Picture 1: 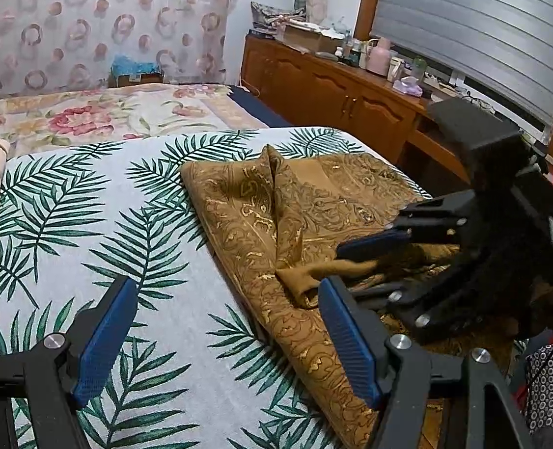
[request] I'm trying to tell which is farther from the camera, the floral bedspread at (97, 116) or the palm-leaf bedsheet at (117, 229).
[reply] The floral bedspread lies farther out.
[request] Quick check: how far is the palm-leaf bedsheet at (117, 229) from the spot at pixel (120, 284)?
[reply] Close to 5.8 in.
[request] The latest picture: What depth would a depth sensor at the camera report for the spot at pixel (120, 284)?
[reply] I'd estimate 3.8 in.
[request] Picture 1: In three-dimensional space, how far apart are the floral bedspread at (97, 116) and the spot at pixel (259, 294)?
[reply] Somewhere around 39.8 in.
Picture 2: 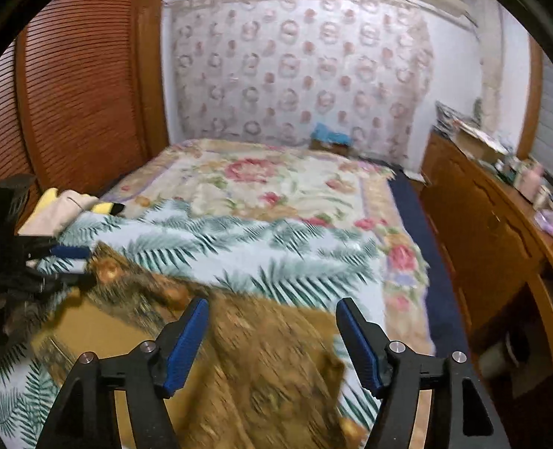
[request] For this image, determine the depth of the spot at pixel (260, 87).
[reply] About 65.9 in.
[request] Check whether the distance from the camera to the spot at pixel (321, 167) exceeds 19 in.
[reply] Yes
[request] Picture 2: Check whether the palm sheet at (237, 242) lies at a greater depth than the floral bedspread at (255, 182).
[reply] No
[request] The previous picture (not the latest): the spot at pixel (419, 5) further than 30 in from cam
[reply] Yes
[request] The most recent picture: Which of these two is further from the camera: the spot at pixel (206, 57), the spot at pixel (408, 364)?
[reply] The farther one is the spot at pixel (206, 57).
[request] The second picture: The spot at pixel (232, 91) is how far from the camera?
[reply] Somewhere near 67.7 in.
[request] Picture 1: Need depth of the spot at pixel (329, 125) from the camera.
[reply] Somewhere near 64.3 in.
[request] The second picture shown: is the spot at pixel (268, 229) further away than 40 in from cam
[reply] No
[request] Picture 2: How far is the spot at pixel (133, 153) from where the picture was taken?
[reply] It's about 41.1 in away.
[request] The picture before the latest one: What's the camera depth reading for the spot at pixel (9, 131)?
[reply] Depth: 26.2 in.
